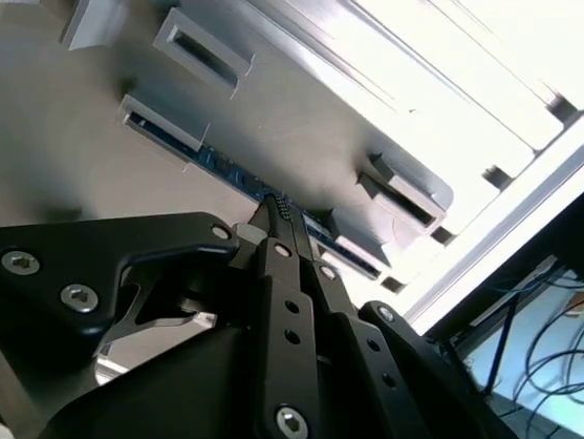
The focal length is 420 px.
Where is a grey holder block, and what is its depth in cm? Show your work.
Location: (181, 39)
Opposite edges: (190, 71), (213, 35)
Size in the image = √((213 - 190)² + (71 - 35)²) = 43 px
Real size ≈ 1.5 cm
Distance = focal length · real size / size in the image = 420 · 1.5 / 43 = 14.7 cm
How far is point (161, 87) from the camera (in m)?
0.183
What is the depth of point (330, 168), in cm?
20.2
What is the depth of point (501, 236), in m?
0.228
